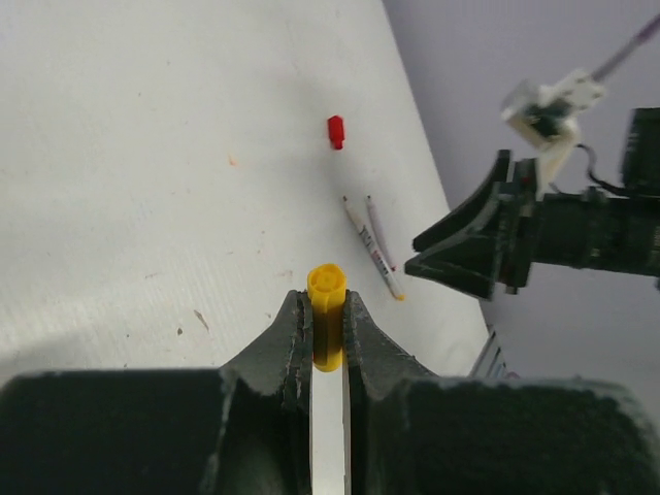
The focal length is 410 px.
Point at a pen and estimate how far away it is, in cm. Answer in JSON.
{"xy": [367, 239], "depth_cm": 42.1}
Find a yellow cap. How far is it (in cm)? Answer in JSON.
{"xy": [326, 281], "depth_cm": 12.6}
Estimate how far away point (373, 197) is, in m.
0.46
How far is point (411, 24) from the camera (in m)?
0.64
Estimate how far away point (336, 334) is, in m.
0.13
